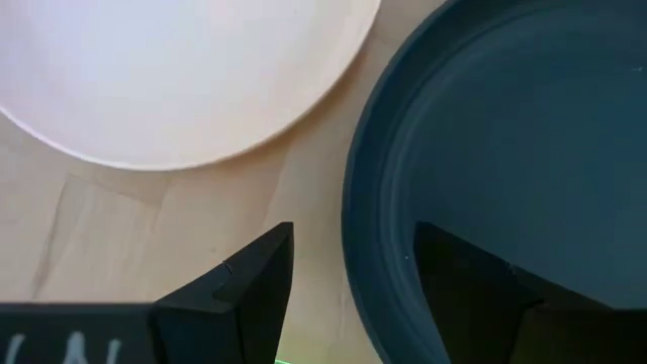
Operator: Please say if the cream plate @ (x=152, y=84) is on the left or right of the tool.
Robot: Left.
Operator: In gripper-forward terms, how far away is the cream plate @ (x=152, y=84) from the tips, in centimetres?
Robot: 5.2 centimetres.
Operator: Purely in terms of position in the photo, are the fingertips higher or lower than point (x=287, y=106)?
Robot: Lower.
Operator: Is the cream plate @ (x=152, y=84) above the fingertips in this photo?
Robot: Yes.
